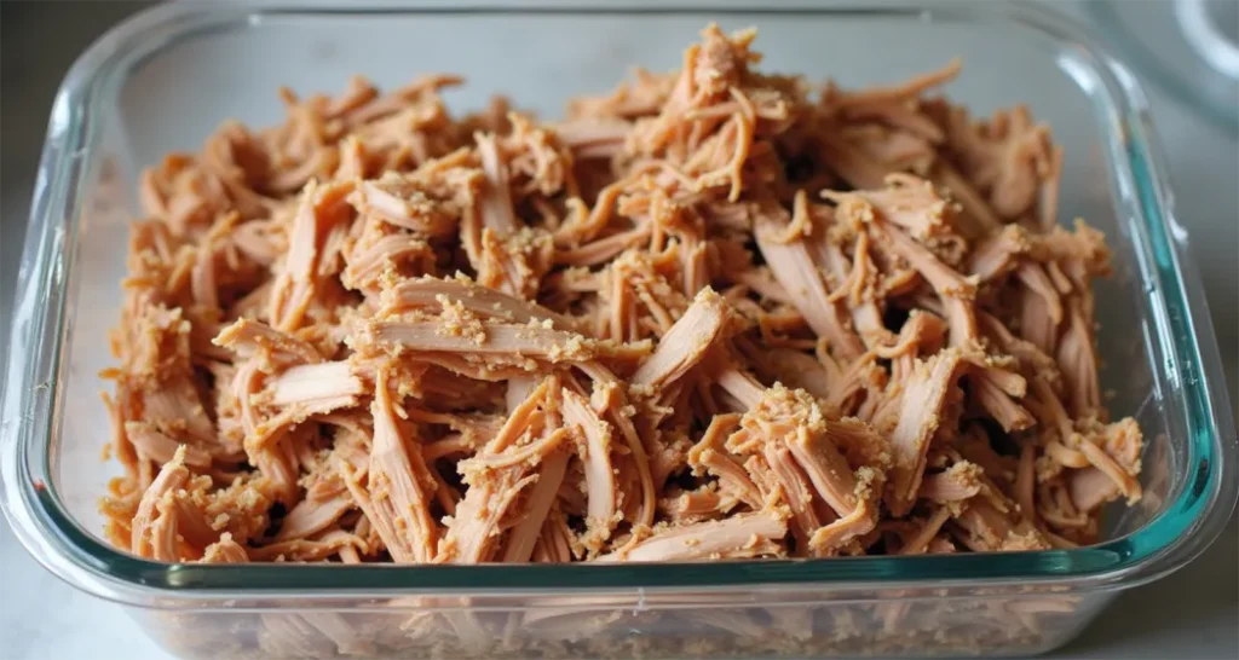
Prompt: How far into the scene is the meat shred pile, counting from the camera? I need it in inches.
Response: 12 in

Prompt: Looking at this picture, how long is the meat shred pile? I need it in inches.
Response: 7 in

